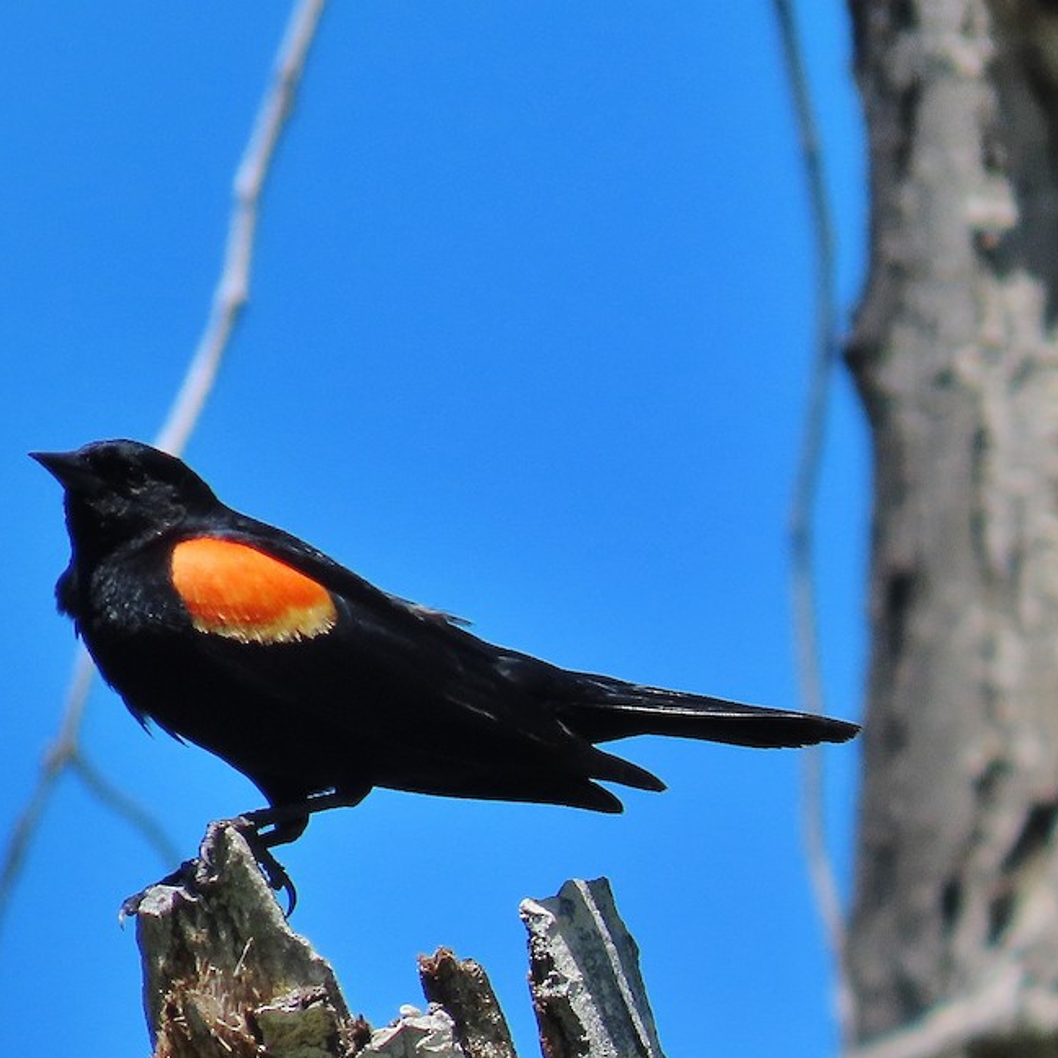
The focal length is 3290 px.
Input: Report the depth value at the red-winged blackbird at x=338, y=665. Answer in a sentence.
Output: It's roughly 890 millimeters from the lens.
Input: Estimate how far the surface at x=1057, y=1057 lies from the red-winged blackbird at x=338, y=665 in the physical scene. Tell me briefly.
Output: 453 millimeters or so.
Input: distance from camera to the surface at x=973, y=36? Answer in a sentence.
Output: The depth is 470 millimeters.
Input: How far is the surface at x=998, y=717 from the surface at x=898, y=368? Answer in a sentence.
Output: My estimate is 52 millimeters.
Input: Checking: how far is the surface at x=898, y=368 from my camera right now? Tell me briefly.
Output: Depth: 462 millimeters.
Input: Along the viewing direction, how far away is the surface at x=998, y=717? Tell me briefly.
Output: Somewhere near 452 millimeters.
